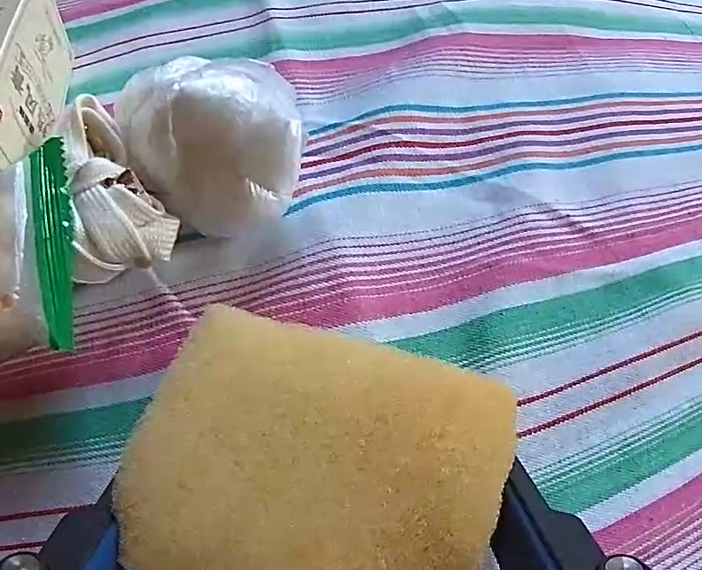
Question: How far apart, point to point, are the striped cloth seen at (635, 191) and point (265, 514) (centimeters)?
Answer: 16.1

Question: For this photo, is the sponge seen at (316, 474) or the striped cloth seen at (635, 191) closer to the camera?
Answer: sponge

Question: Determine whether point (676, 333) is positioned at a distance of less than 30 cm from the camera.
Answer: Yes.

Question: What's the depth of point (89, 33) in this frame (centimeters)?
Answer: 20.2

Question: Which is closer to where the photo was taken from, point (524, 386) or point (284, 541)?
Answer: point (284, 541)

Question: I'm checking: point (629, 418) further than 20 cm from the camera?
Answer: No.

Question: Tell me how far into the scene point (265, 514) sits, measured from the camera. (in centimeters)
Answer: 8.4

